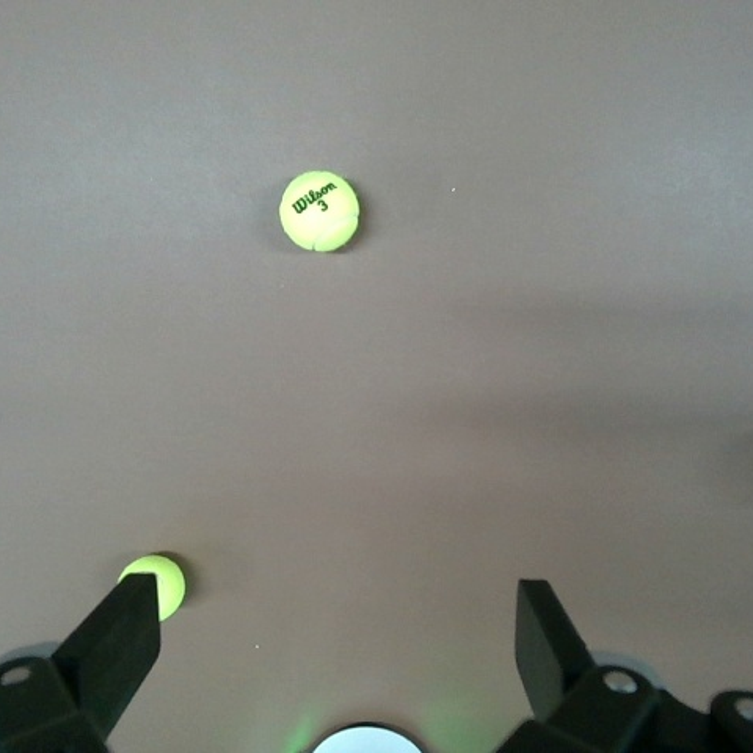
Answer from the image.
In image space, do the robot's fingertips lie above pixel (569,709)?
Yes.

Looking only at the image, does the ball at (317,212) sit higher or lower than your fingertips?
Higher.

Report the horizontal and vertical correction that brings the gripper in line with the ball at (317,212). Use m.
Left 0.040 meters, then up 0.174 meters.

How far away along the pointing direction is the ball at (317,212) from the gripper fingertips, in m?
0.362 meters.

